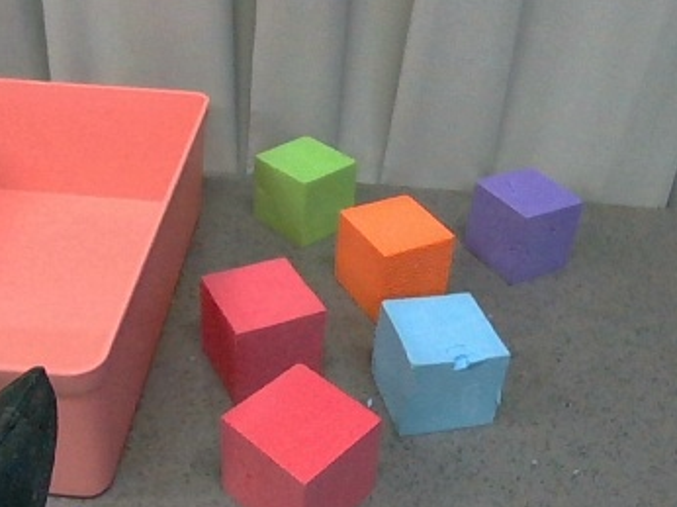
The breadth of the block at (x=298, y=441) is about 79 mm.
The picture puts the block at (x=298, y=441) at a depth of 381 mm.
